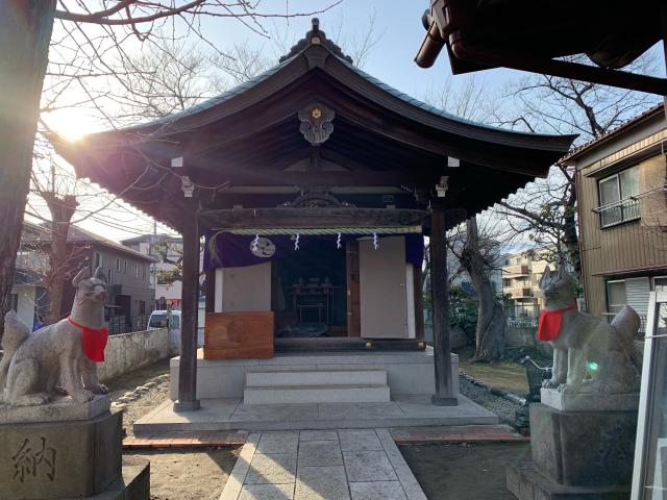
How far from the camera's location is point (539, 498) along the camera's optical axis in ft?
11.3

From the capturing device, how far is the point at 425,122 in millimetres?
6152

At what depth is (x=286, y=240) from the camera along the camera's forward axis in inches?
340

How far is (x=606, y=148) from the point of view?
1427 cm

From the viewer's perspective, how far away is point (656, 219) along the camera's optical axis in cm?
1196

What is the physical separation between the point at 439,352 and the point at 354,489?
312 cm

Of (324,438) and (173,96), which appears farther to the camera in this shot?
(324,438)

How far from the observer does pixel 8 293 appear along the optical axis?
8.89 feet

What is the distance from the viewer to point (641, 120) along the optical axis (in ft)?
40.3

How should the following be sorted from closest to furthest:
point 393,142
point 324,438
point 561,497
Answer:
point 561,497
point 324,438
point 393,142

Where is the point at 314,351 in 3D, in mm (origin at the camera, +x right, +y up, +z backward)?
(-358, -1887, -8336)

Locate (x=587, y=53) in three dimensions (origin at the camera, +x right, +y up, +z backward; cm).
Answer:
(211, 163, -373)

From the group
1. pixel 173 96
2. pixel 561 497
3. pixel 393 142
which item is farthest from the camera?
pixel 393 142

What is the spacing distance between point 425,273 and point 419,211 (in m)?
16.5

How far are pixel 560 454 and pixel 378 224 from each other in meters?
4.35

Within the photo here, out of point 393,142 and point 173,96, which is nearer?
point 173,96

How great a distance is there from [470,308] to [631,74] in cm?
1770

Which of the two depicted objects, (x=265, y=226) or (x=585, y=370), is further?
(x=265, y=226)

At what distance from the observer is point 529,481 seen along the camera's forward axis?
363 centimetres

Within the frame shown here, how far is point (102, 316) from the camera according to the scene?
148 inches

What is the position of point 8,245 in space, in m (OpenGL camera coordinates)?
(-1.87, 0.03, -2.59)

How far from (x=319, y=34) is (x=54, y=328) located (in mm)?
4813

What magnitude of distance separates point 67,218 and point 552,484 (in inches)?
274
